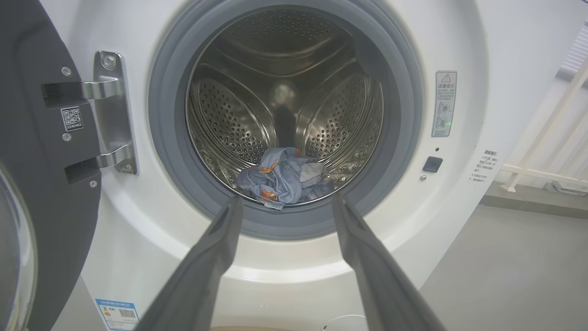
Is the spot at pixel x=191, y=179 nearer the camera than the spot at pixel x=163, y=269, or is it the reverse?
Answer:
The spot at pixel x=191, y=179
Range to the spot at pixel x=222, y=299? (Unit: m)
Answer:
0.370 m
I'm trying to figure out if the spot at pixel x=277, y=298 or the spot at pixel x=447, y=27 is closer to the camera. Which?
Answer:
The spot at pixel x=447, y=27
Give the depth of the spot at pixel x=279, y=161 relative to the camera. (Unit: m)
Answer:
0.410 m
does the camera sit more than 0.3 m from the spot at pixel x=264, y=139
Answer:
Yes
